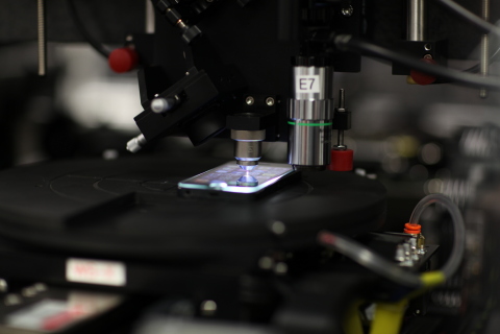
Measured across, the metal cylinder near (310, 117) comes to 4 centimetres.
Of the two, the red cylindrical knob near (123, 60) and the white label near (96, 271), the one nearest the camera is the white label.
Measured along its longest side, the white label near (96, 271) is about 5 centimetres.
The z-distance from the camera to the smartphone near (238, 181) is 111 centimetres.
